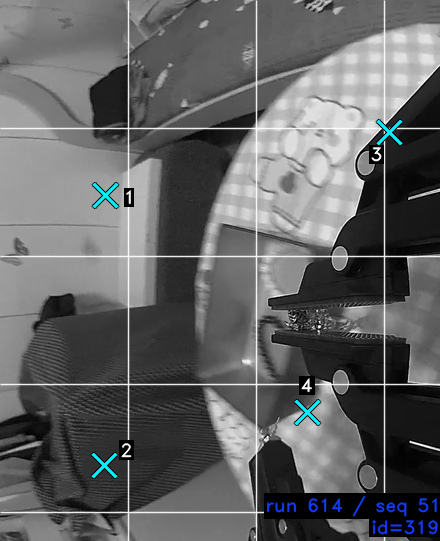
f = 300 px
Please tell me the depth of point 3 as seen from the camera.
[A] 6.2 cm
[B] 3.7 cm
A
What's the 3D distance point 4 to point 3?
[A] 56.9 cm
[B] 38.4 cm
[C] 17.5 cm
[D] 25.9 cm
D
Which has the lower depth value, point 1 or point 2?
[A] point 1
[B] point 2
B
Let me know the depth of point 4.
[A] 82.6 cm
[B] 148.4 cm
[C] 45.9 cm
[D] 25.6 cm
D
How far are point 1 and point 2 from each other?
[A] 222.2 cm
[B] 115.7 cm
B
